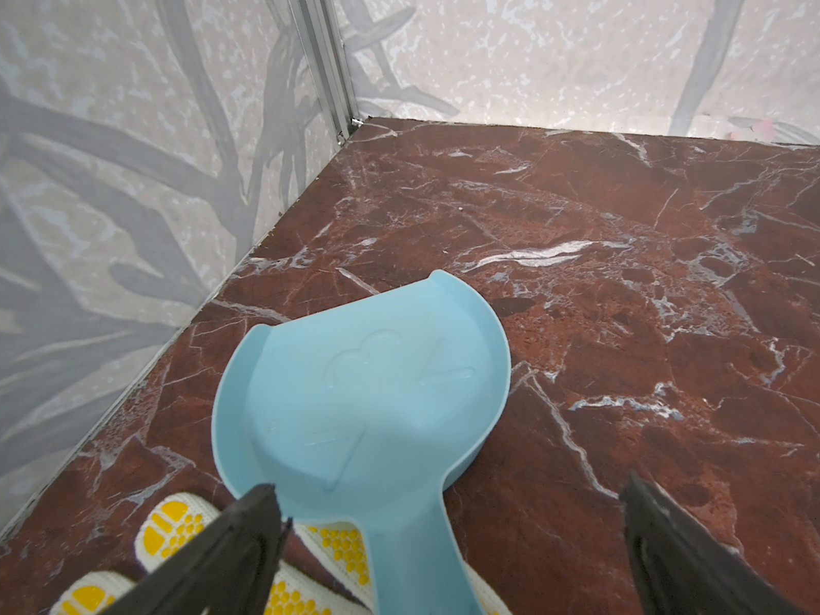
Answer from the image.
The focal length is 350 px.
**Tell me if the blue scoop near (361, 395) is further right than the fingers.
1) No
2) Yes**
1

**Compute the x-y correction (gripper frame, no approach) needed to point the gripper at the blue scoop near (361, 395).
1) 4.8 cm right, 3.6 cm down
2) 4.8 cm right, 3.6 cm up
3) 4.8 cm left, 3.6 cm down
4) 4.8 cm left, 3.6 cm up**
3

